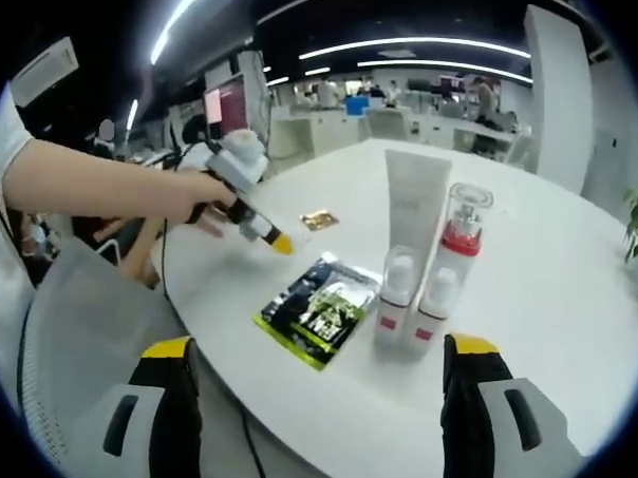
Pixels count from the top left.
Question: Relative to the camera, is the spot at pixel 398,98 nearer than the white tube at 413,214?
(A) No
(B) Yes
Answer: A

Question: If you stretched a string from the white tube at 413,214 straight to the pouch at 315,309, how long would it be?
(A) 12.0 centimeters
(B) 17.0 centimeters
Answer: B

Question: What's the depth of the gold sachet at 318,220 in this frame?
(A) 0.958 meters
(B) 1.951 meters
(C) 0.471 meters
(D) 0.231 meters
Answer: C

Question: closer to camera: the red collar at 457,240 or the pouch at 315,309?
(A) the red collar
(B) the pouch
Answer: A

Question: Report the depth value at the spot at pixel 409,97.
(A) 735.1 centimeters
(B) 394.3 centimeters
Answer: B

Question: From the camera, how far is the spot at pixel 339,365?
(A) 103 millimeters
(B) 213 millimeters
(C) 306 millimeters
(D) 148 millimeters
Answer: B

